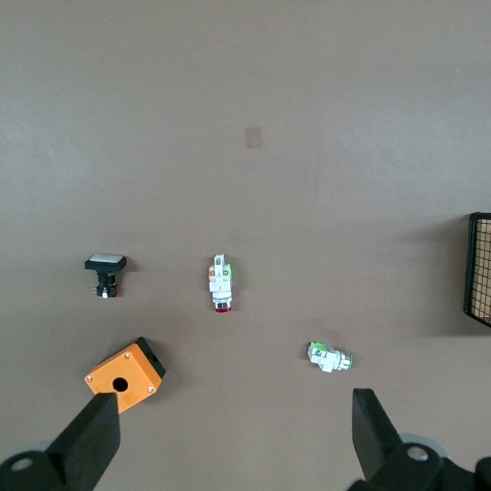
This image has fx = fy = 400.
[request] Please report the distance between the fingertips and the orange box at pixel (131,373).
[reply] The gap is 43.6 cm.
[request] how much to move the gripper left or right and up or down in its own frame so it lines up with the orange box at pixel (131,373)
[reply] Move the gripper 17.3 cm to the left and 14.3 cm down.
